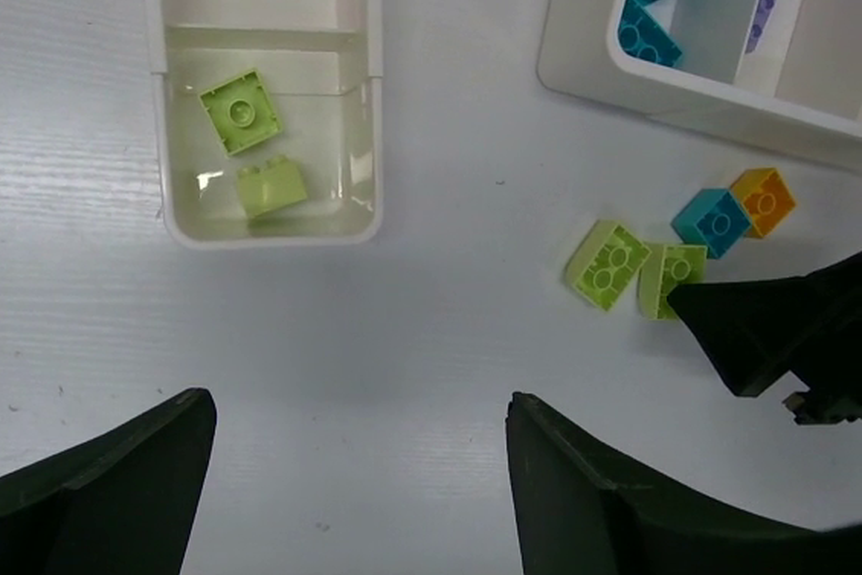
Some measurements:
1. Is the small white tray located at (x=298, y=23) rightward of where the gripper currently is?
No.
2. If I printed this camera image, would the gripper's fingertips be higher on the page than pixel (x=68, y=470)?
Yes.
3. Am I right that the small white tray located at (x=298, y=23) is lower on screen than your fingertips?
No.
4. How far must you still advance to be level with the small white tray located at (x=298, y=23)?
About 23.8 cm.
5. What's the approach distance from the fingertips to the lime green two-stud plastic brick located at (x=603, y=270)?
About 17.9 cm.
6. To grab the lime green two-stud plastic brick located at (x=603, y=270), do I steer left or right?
Right.
